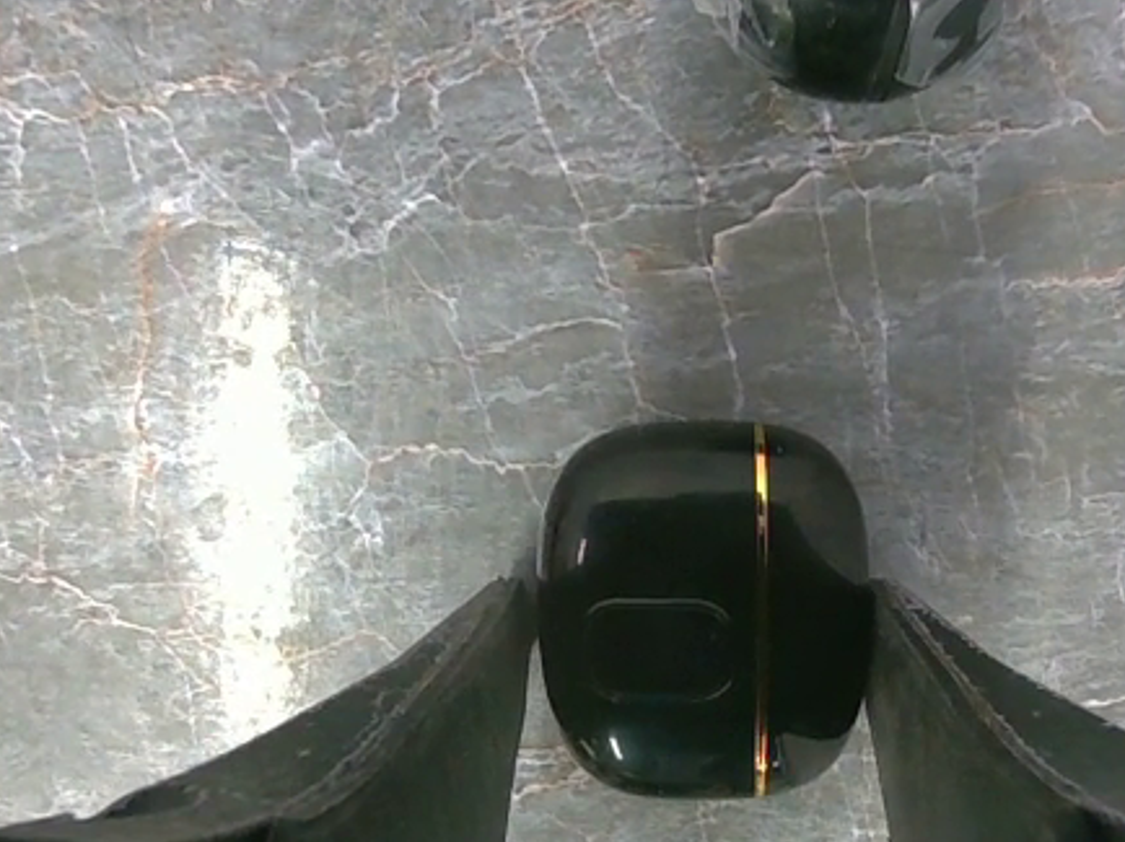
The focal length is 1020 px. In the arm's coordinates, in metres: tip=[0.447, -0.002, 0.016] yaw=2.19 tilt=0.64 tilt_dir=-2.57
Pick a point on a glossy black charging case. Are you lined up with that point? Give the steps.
Glossy black charging case: at (701, 612)
Where the gripper would land if it went straight down: (695, 607)
Offset right in the image ~ 0.000 m
Offset up in the image ~ 0.006 m
Image right, in the arm's axes = (cos(yaw), sin(yaw)) = (cos(2.19), sin(2.19)) = (-0.580, 0.814)
Image up, in the arm's axes = (-sin(yaw), cos(yaw)) = (-0.814, -0.580)
Move = offset right * image right + offset up * image up = 0.000 * (-0.580, 0.814) + 0.006 * (-0.814, -0.580) = (-0.005, -0.003) m
New position = tip + move = (0.447, -0.002) + (-0.005, -0.003) = (0.442, -0.005) m
Distance to move = sqrt((-0.005)**2 + (-0.003)**2) = 0.006 m
Lined up (within 0.02 m)? 0.006 < 0.02, so yes
